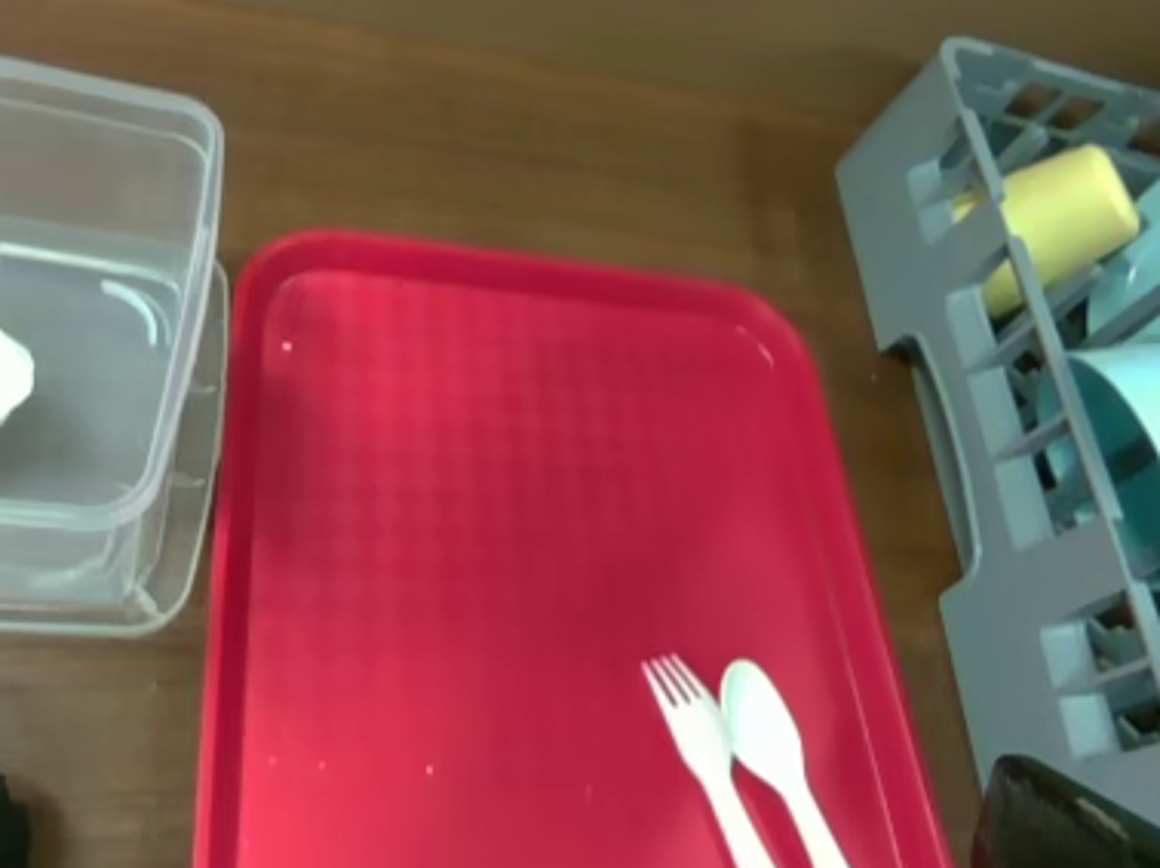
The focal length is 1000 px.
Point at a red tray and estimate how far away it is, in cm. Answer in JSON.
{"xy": [538, 504], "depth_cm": 45.3}
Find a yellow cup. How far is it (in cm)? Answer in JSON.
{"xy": [1069, 207], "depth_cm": 51.3}
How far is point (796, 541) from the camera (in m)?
0.483
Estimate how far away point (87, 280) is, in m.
0.448
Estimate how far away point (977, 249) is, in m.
0.514
